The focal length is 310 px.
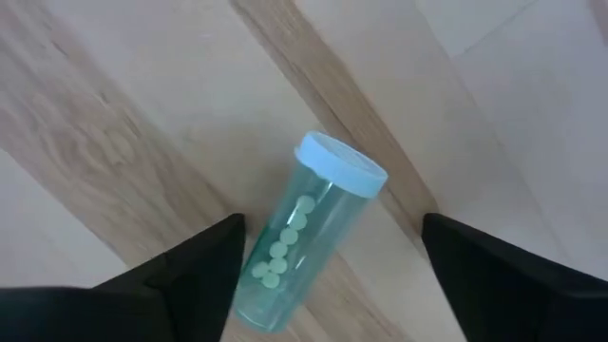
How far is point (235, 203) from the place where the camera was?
0.356 ft

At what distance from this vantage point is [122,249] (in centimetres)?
11.3

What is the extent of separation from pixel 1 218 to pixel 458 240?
154mm

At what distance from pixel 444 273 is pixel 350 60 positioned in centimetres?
7.2

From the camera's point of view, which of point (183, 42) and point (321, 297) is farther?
point (321, 297)

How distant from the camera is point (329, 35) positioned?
0.094m

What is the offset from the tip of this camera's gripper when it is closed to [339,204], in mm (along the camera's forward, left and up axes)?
(-11, 0, 9)

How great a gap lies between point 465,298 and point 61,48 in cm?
14.1

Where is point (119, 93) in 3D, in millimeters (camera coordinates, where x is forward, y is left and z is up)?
(99, 61, 26)

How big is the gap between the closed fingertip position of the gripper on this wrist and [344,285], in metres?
0.025

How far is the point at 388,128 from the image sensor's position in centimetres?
10.2

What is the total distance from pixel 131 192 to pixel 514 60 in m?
0.135

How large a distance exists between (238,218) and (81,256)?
66 mm

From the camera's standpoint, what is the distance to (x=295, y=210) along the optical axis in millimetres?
99

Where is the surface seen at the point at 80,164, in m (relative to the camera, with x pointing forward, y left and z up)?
(0.105, 0.078, 0.003)

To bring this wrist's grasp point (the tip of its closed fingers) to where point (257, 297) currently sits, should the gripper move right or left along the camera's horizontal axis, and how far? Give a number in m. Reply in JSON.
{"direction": "left", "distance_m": 0.027}

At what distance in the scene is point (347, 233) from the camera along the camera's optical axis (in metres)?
0.110

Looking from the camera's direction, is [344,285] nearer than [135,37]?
No

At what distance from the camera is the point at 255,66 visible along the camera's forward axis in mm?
97

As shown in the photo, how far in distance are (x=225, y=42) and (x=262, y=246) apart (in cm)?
6.7

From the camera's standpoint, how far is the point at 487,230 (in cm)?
11.2

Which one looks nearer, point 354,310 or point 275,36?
point 275,36

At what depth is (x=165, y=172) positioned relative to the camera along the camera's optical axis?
0.346ft

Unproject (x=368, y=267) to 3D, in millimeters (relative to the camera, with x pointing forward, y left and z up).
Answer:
(116, -23, -35)

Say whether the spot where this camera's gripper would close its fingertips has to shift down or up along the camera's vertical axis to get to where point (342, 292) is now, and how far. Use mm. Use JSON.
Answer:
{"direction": "down", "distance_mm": 26}
